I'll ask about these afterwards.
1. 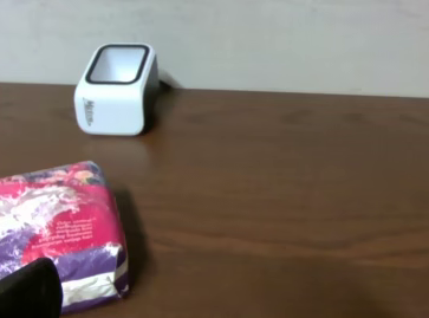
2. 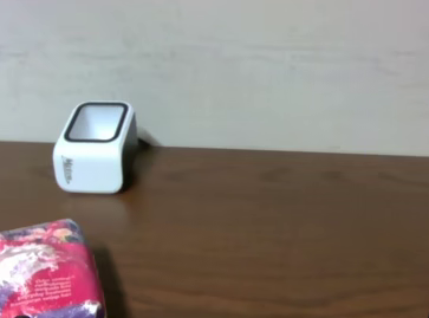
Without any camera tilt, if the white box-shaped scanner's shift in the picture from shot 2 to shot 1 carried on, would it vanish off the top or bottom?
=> top
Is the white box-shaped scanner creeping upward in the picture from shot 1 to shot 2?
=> no
